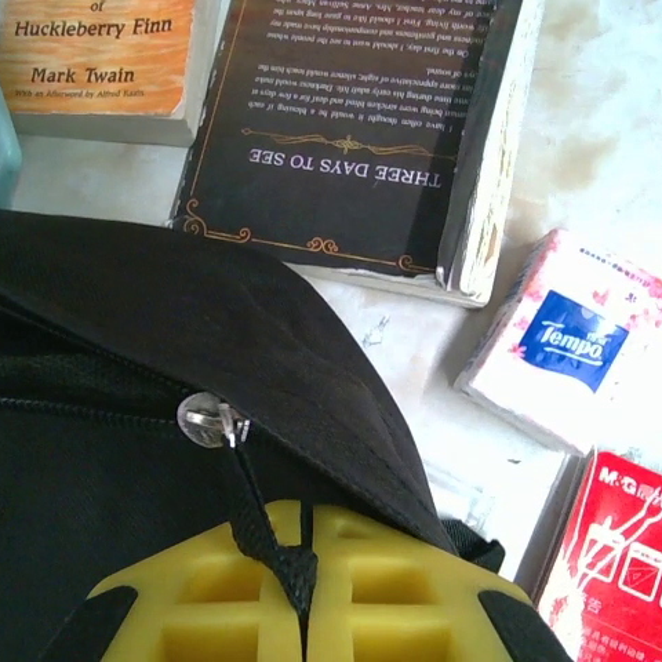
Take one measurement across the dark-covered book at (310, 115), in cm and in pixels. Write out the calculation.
True size ≈ 13.4 cm
Edges: (209, 96), (497, 151)
Size in the image = √((497 - 209)² + (151 - 96)²) = 293 px
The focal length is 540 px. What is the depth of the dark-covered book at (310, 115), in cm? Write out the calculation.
Distance from the camera = focal length × true size / size in the image = 540 × 13.4 / 293 = 24.7 cm
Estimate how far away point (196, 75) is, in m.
0.246
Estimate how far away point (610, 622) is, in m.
0.204
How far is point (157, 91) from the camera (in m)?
0.238
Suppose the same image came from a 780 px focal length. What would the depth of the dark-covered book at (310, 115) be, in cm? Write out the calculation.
Distance from the camera = focal length × true size / size in the image = 780 × 13.4 / 293 = 35.7 cm
